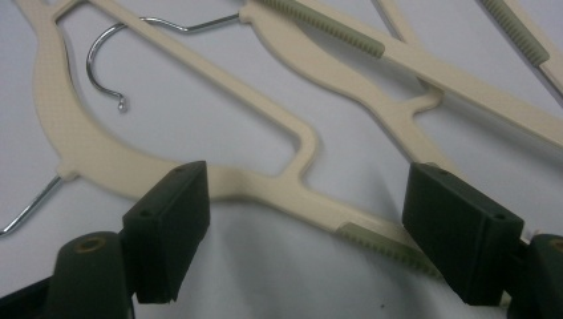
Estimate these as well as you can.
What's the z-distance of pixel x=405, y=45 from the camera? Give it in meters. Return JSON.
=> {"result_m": 0.130}
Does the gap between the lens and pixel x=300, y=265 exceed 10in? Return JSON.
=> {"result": false}
